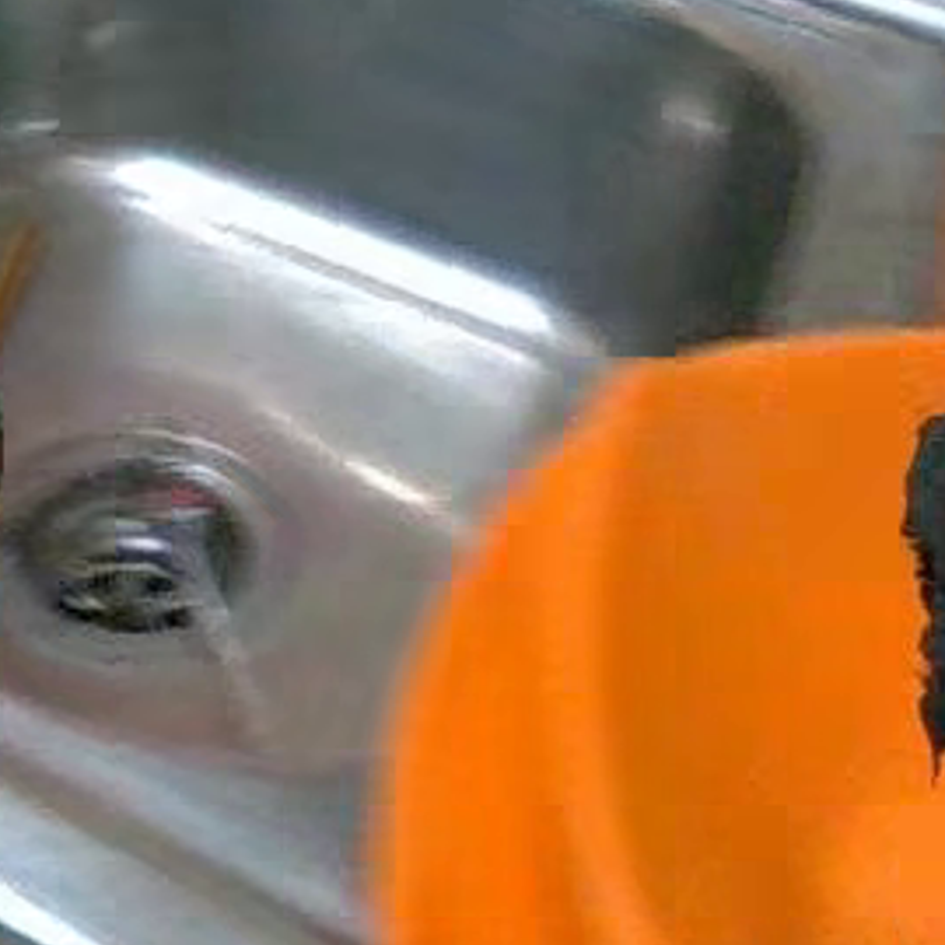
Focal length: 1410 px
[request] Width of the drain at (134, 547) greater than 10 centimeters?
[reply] nope
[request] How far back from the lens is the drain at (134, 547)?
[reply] roughly 48.2 centimeters
